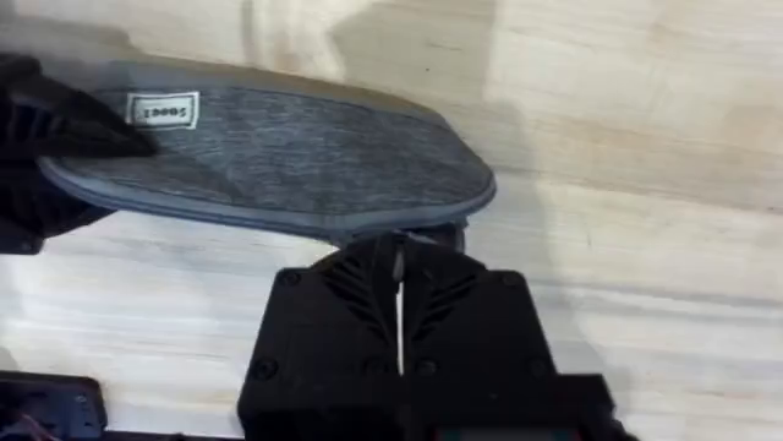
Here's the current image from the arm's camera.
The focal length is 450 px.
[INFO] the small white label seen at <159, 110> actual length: 1.4 in
